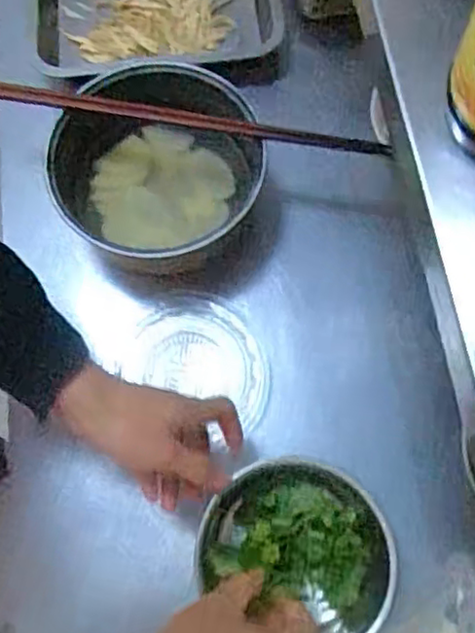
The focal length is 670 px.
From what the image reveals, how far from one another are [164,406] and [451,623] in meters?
0.31

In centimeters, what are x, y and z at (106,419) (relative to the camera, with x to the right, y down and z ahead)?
(-9.4, 7.3, 48.1)

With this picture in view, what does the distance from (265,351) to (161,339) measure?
0.11 m

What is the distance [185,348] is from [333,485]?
0.20 m

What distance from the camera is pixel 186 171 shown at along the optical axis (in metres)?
0.71

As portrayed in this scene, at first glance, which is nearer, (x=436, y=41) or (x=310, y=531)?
(x=436, y=41)

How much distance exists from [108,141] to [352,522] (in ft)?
1.45

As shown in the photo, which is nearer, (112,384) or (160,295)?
(112,384)

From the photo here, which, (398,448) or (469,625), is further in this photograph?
(398,448)

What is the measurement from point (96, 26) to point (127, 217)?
247 mm

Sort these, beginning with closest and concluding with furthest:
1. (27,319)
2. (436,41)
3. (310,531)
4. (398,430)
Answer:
1. (436,41)
2. (27,319)
3. (310,531)
4. (398,430)

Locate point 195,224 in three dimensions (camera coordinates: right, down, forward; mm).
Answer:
(-46, -100, 710)

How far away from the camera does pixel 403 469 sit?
63.7cm

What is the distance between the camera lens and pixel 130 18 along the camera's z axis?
0.77m

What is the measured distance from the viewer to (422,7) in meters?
0.39

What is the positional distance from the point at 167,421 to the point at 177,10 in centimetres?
51.8

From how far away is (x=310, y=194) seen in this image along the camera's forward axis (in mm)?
714

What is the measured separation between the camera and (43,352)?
48.0cm

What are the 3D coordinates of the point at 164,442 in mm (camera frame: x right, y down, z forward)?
(-55, 93, 500)

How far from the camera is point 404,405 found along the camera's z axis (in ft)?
2.15

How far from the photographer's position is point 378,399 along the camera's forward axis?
665 mm

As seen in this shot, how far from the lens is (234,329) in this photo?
2.235 ft

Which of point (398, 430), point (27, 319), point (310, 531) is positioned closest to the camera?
point (27, 319)
